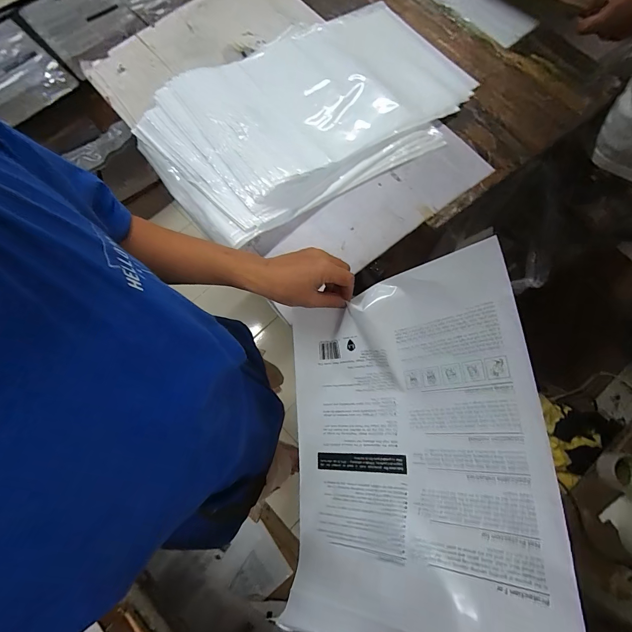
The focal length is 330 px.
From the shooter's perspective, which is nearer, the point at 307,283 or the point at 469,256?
the point at 469,256

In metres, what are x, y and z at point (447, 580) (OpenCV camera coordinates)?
(0.126, 0.253, 0.307)

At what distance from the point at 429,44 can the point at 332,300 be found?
677mm

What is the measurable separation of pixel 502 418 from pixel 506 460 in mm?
39

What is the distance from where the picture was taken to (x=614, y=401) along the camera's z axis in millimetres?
1257

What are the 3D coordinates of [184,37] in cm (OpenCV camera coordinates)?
(-28.3, -60.3, 74.8)

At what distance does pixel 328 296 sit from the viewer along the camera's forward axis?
426 mm

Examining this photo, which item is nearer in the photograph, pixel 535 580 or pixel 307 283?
pixel 535 580

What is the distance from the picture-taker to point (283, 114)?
1.992 ft

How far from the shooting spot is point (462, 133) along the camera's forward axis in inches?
25.06

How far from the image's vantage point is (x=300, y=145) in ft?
1.896

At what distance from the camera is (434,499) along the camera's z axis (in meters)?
0.347

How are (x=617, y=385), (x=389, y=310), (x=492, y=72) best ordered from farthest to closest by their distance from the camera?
(x=617, y=385) → (x=492, y=72) → (x=389, y=310)

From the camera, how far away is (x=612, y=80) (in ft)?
2.252

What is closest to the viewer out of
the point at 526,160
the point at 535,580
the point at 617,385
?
the point at 535,580

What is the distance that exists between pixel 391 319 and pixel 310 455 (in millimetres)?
213

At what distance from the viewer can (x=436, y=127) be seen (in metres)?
0.634

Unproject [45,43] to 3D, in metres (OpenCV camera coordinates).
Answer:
(-0.986, -0.993, 1.276)

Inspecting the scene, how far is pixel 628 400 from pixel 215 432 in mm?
1604

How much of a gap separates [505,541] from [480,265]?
264mm

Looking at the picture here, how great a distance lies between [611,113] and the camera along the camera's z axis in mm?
662

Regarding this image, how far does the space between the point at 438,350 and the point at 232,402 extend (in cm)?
23.8

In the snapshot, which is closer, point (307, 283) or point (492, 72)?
point (307, 283)
